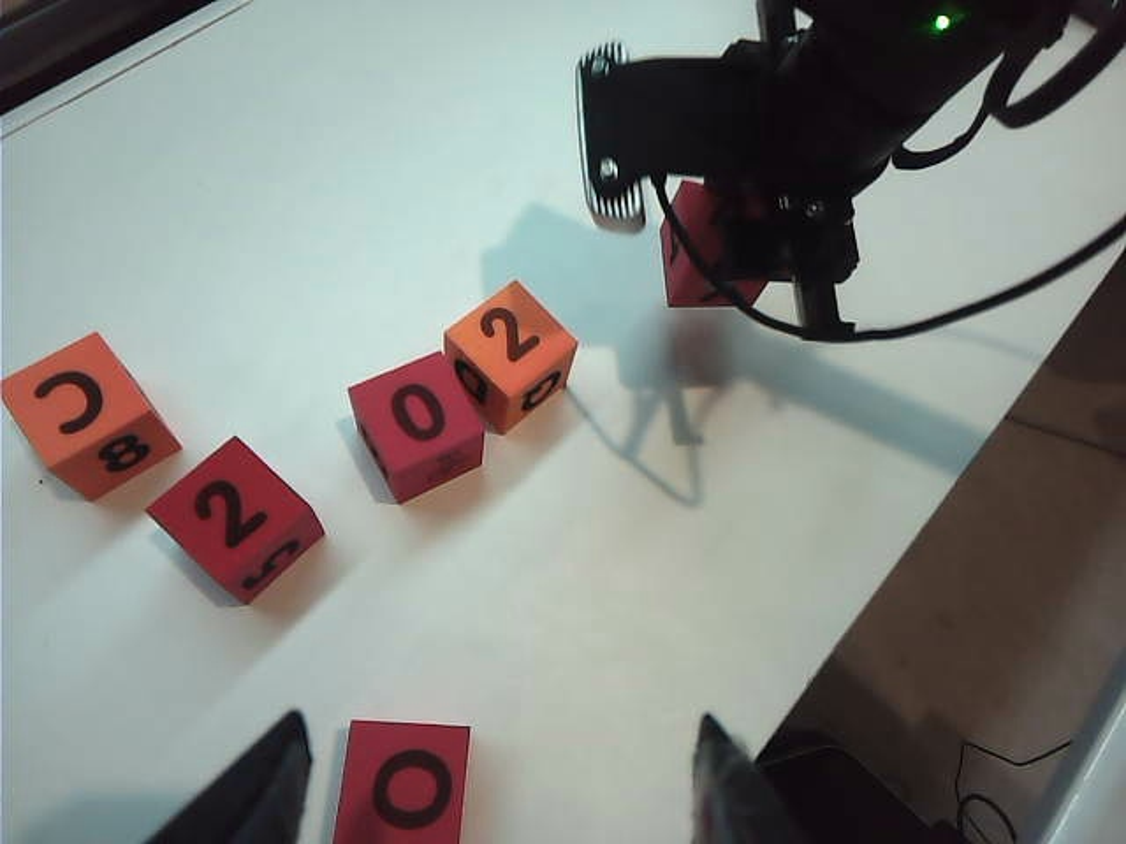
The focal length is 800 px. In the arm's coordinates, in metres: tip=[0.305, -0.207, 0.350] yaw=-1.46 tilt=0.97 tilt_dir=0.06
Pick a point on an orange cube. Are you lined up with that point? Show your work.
Orange cube: pixel (76, 403)
Going straight down, the gripper lands at: (500, 804)
Offset right in the image: about -0.206 m
Offset up in the image: about 0.160 m
Image right, in the arm's axes = (cos(yaw), sin(yaw)) = (cos(-1.46), sin(-1.46)) = (0.111, -0.994)
Image up, in the arm's axes = (-sin(yaw), cos(yaw)) = (0.994, 0.111)
Move = offset right * image right + offset up * image up = -0.206 * (0.111, -0.994) + 0.160 * (0.994, 0.111) = (0.136, 0.223) m
New position = tip + move = (0.305, -0.207) + (0.136, 0.223) = (0.441, 0.016) m
Distance to move = sqrt(0.136^2 + 0.223^2) = 0.261 m
Lined up (within 0.02 m)? 0.261 >= 0.02, so no
